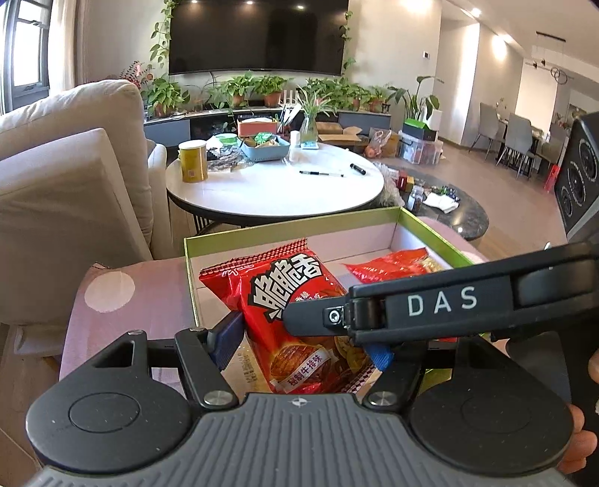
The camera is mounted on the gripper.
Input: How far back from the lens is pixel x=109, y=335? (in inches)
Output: 9.2 inches.
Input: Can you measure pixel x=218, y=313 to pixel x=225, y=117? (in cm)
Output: 216.6 centimeters.
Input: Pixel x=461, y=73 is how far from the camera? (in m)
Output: 3.099 meters.
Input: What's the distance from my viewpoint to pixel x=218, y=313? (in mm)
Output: 279 millimeters.
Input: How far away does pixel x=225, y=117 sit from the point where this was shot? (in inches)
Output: 80.3 inches.
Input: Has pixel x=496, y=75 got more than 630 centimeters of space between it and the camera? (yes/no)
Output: No.
